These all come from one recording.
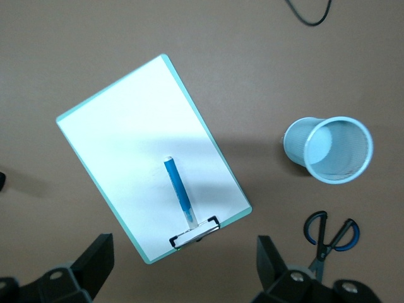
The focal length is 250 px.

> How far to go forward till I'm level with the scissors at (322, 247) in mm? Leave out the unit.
255
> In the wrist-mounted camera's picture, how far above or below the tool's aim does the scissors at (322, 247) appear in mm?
142 down
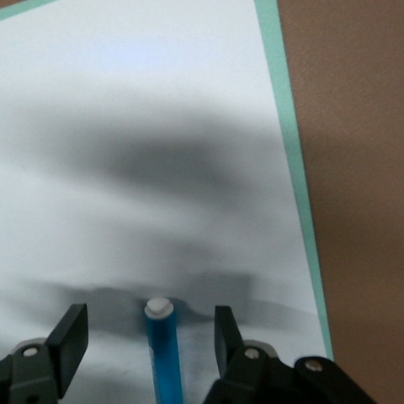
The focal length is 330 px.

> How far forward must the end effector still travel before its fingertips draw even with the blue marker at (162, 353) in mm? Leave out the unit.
5
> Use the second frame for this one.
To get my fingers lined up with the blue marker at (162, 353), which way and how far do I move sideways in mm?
4 right
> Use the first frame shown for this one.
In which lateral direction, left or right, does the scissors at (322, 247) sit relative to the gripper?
right
